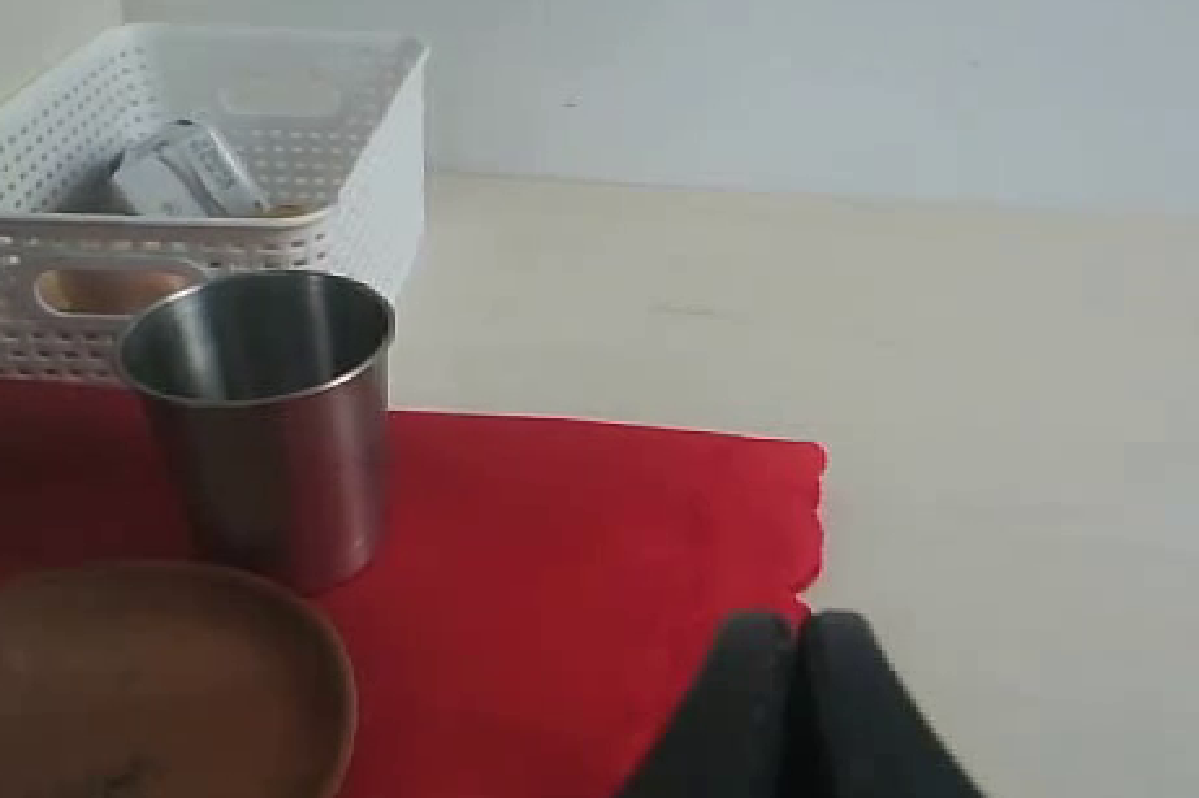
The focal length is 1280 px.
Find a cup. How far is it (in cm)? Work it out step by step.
Position in the image: (256, 367)
Edge pixels: (246, 568), (258, 274)
Span in the image = √((258 − 246)² + (568 − 274)²) = 294 px
Actual span ≈ 9.3 cm
Depth = focal length × actual span ÷ span in the image = 1280 × 9.3 ÷ 294 = 40.5 cm
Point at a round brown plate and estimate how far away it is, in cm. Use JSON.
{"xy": [157, 713], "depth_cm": 34.7}
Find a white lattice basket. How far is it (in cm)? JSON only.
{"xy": [318, 107], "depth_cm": 62.7}
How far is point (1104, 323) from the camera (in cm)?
59.3
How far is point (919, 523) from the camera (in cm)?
45.8
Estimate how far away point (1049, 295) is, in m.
0.613
